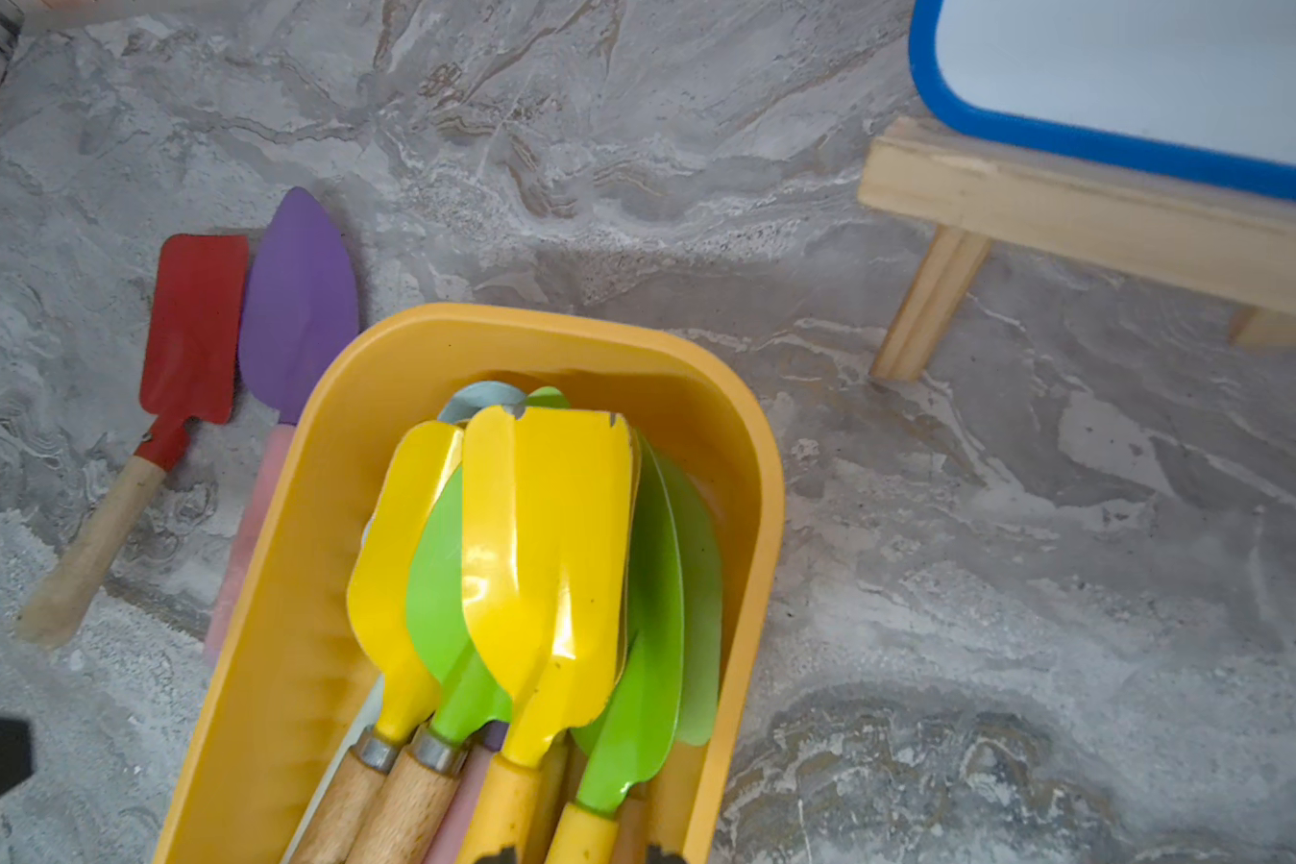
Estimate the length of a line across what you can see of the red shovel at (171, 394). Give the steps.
Actual size ≈ 17.9 cm
Endpoints: (94, 596), (233, 235)
Apparent size = √((233 − 94)² + (596 − 235)²) = 387 px
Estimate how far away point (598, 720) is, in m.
0.20
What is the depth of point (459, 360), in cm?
22.9
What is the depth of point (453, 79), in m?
0.33
